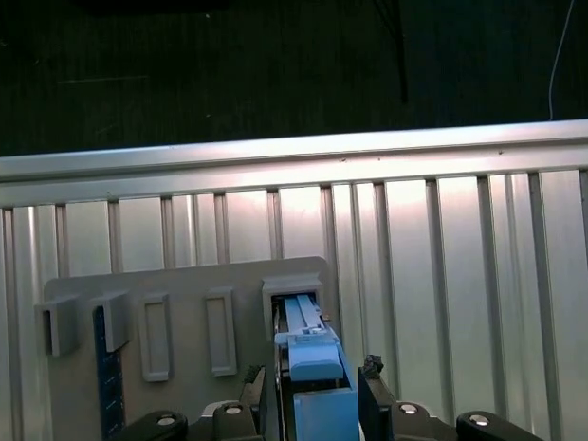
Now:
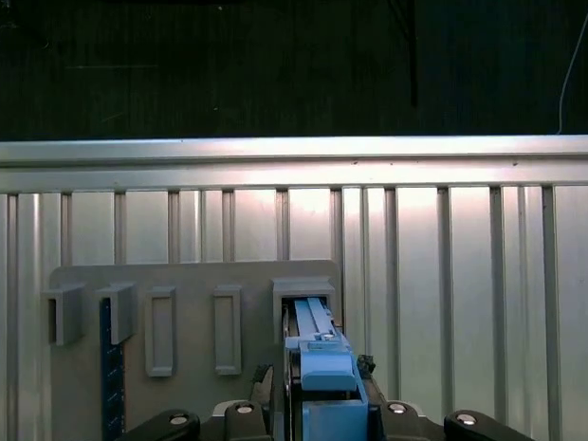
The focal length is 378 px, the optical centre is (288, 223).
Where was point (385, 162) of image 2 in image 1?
[373, 158]
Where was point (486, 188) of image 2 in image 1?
[474, 178]
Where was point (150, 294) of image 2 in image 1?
[143, 300]
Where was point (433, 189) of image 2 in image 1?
[422, 181]
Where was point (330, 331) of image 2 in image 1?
[318, 325]
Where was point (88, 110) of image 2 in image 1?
[81, 123]
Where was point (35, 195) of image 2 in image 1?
[30, 208]
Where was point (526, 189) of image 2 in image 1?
[513, 176]
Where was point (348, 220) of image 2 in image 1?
[339, 217]
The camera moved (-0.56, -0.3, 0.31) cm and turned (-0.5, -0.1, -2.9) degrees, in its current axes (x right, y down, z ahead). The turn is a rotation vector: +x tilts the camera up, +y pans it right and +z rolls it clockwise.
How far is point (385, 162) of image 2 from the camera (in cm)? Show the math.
In image 1: (373, 158)
Lens distortion: small
Without the rotation = (373, 158) rotated by (0.5, 0.1, 2.9) degrees = (377, 159)
Parallax in x = 377 - 385 = -8 px, too small to triangulate
Depth ≈ 27.9 cm
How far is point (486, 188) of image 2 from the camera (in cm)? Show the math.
In image 1: (474, 178)
Lens distortion: small
Without the rotation = (474, 178) rotated by (0.5, 0.1, 2.9) degrees = (477, 184)
Parallax in x = 477 - 486 = -9 px, too small to triangulate
Depth ≈ 28.0 cm
